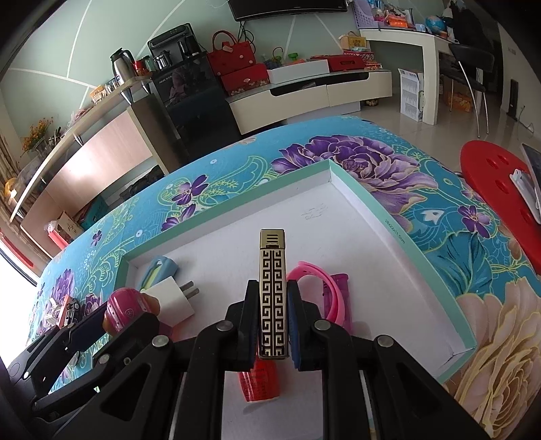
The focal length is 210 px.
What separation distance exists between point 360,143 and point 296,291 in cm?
26.3

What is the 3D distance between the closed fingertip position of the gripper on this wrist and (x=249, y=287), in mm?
24

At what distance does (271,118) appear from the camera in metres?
1.17

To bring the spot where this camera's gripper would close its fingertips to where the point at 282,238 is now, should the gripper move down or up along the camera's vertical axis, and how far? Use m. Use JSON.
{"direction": "up", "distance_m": 0.033}

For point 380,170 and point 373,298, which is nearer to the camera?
point 373,298

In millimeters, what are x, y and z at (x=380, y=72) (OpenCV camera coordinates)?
(846, -1223, 1057)

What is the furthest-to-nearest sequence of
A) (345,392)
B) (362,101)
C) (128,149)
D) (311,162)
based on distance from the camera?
(362,101)
(128,149)
(311,162)
(345,392)

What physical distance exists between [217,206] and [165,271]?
91 millimetres

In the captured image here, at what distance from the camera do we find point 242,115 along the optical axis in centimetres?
110.3

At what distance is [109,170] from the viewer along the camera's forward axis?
1128 mm

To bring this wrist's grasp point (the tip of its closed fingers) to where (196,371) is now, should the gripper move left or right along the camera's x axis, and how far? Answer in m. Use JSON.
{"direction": "left", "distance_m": 0.024}

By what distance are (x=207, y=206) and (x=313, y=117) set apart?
1327 millimetres

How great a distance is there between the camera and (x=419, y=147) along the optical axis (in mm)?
924

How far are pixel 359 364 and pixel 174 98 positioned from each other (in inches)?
49.34

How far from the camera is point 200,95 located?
3.000ft

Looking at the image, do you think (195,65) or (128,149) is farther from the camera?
(128,149)

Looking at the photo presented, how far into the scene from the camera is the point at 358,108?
1.30 m

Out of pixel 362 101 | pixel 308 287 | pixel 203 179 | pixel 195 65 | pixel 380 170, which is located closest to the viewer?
pixel 308 287

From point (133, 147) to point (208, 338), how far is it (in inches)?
59.52

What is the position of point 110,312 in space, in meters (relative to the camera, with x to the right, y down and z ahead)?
(-0.106, 0.053, 0.100)

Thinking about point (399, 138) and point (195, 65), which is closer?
point (399, 138)

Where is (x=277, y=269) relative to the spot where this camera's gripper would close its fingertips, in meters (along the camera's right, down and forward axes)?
(0.003, -0.015, -0.011)

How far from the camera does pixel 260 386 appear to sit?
0.11 m

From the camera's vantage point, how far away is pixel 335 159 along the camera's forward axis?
258 mm

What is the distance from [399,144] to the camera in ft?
0.84

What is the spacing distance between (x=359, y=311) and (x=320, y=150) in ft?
0.76

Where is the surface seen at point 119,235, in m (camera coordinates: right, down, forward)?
(-0.270, 0.005, 0.302)
